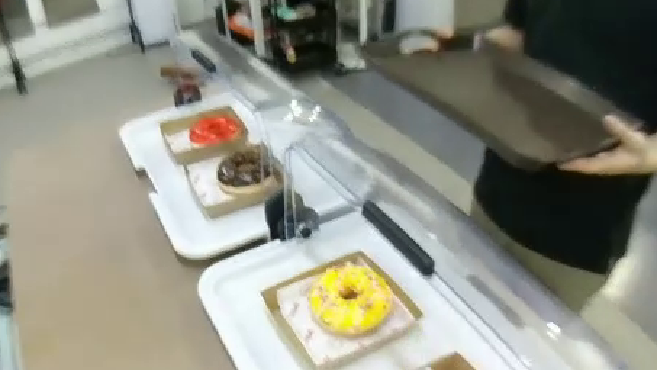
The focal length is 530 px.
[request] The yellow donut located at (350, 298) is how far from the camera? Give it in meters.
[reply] Approximately 0.618 m.
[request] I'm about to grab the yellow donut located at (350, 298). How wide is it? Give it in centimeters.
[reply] Roughly 9.1 cm.
